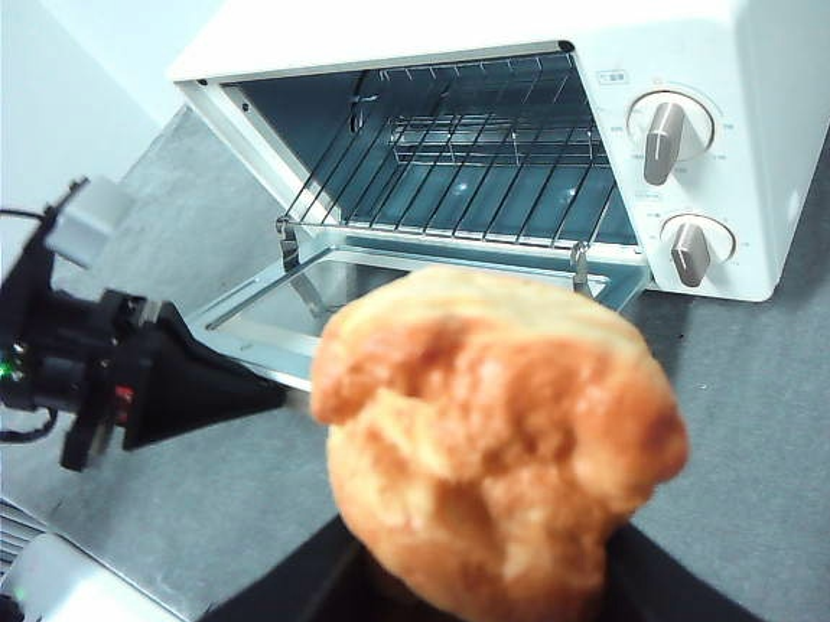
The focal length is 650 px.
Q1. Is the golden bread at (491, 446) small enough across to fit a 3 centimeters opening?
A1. No

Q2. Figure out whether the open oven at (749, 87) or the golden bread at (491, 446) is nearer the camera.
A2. golden bread

